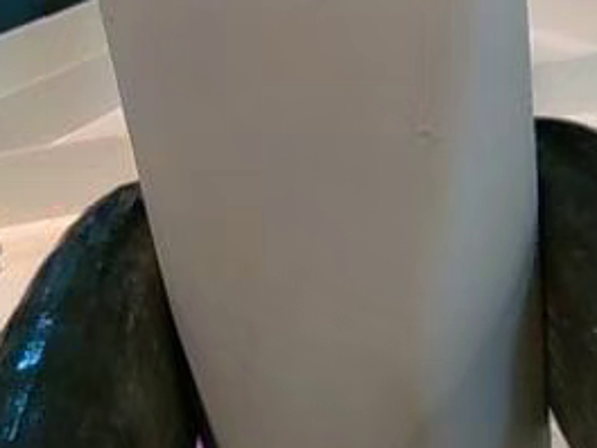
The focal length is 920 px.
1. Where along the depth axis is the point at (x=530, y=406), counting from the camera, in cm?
8.1
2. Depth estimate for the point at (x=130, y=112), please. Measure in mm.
71
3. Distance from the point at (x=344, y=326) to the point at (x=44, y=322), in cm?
2.2
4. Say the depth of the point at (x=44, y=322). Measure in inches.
2.7
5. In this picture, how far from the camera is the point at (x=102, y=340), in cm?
6.8
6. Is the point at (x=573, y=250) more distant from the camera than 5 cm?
yes
